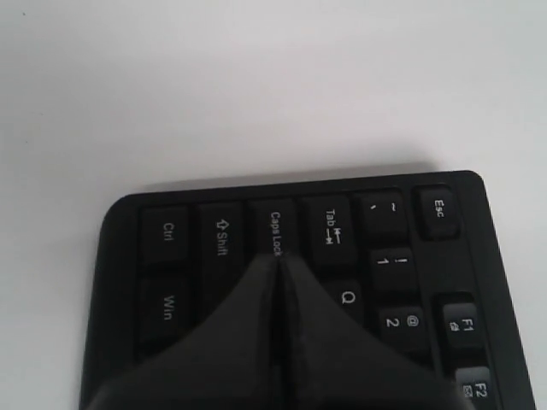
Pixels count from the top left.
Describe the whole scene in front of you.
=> Part of a black keyboard is in view on a pale, mostly bare surface, turned so that its lettering reads sideways. Keys such as Ctrl, Shift, Tab and Esc are readable along its edge. A dark, out-of-focus shape, probably your own gripper, rises from the bottom and hides some of the keys.
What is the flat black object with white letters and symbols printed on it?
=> A computer keyboard.
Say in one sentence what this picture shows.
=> A black keyboard lies on a plain white surface, with a dark, blurry shape covering part of it at the bottom of the view.
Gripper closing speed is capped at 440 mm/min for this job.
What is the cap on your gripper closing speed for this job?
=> My gripper closing speed is capped at 440 mm/min.
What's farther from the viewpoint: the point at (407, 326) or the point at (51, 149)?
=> point at (51, 149)
